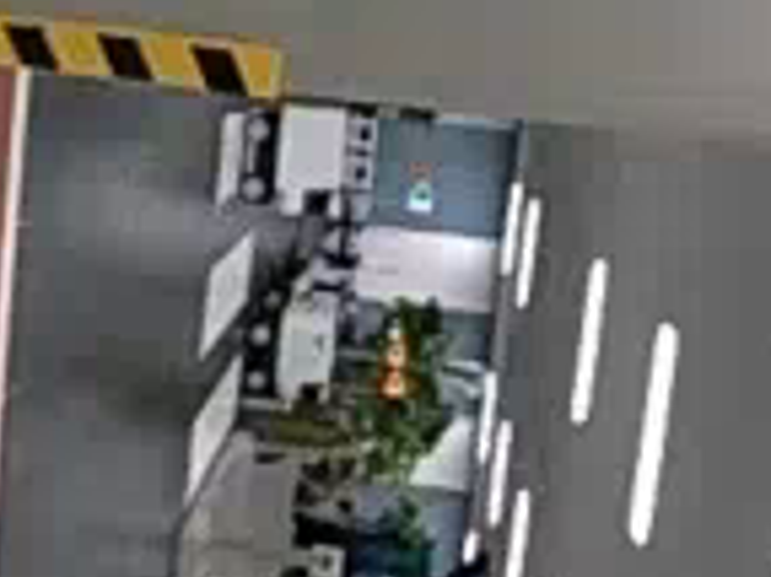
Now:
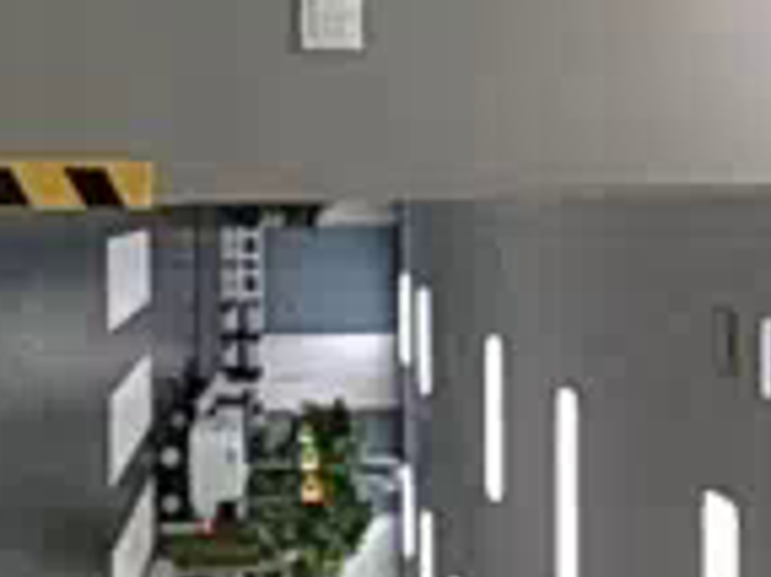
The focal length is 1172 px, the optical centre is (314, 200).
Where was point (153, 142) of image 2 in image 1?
[286, 31]
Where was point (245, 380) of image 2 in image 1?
[343, 267]
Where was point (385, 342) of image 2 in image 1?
[487, 248]
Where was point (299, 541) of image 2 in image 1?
[376, 433]
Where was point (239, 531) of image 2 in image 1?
[319, 414]
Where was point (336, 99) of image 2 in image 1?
[484, 10]
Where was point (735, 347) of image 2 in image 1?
out of view
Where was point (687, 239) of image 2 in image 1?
out of view
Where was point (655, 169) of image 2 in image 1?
out of view
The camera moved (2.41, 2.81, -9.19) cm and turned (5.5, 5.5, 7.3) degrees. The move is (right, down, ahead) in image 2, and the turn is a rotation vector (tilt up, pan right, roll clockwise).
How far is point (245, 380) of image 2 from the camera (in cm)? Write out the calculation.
Same point in image 1: (343, 267)
Lens distortion: small
With the camera's turn undone = (343, 267) rotated by (-5.5, -5.5, -7.3) degrees = (246, 384)
Shift in y = 384 - 380 = 4 px, too small to triangulate
Estimated depth ≈ 1137.4 cm
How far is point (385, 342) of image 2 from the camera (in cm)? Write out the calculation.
Same point in image 1: (487, 248)
Lens distortion: small
With the camera's turn undone = (487, 248) rotated by (-5.5, -5.5, -7.3) degrees = (386, 345)
Shift in y = 345 - 342 = 3 px, too small to triangulate
Estimated depth ≈ 1116.5 cm
